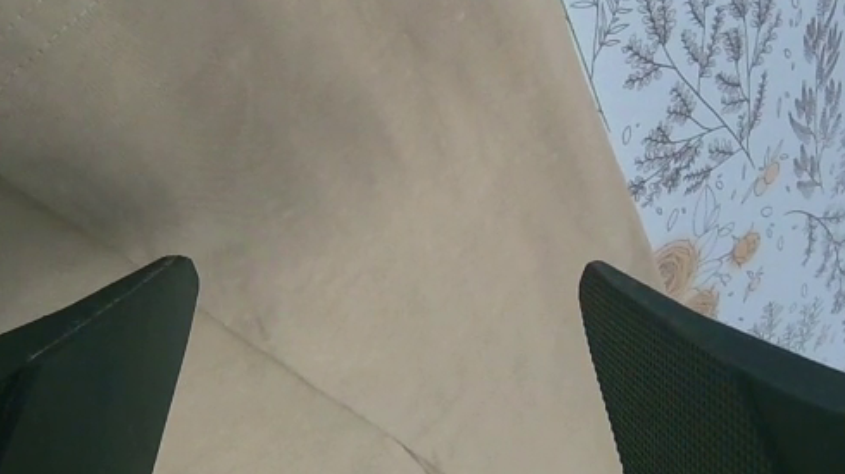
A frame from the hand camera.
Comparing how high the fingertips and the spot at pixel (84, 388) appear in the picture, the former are higher.
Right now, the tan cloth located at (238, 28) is 66 millimetres from the gripper tips.
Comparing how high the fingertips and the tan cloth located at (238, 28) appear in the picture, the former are lower.
